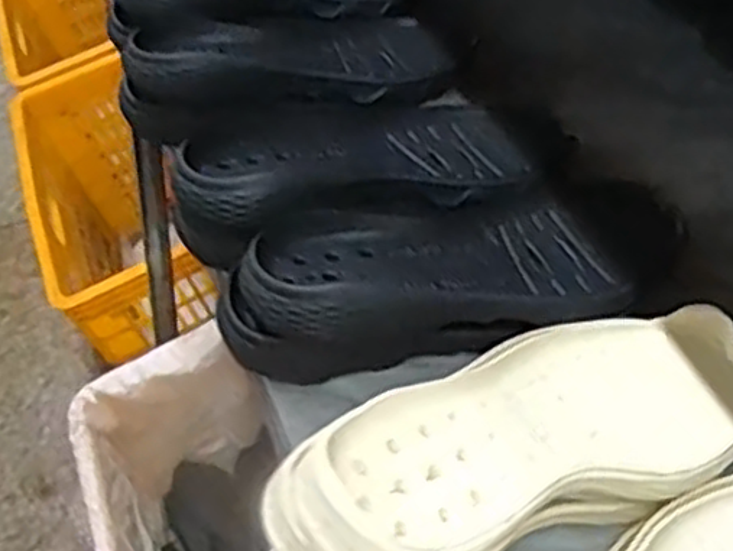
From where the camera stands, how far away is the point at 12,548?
1.486 meters

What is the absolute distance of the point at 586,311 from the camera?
568mm

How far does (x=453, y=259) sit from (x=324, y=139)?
141 mm

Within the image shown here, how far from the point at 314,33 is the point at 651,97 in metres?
0.285

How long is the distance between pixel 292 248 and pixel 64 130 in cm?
115.8

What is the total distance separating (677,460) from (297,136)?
321 mm

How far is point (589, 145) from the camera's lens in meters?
0.702

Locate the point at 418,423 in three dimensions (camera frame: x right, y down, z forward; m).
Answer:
(0.025, 0.072, 0.461)

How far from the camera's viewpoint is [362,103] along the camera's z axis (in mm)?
698

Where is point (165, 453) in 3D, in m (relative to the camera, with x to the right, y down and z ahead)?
(-0.259, 0.227, 1.197)

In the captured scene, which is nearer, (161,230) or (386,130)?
(386,130)

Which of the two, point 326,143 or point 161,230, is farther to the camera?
point 161,230

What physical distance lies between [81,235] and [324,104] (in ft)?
3.257

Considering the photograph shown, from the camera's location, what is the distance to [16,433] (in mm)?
1617

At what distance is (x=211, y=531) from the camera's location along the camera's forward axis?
1.184 meters

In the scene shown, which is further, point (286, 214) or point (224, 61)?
point (224, 61)

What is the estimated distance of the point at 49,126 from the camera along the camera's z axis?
1.554 m

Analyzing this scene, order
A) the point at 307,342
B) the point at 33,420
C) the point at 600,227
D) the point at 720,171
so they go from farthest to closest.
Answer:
1. the point at 33,420
2. the point at 720,171
3. the point at 600,227
4. the point at 307,342

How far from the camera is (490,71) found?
0.750 metres

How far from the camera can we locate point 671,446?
1.660ft

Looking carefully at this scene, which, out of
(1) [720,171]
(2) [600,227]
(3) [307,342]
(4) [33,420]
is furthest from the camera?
(4) [33,420]

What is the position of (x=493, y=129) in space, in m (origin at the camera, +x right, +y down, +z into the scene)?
(0.098, -0.113, 0.705)

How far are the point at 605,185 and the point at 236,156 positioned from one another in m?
0.265
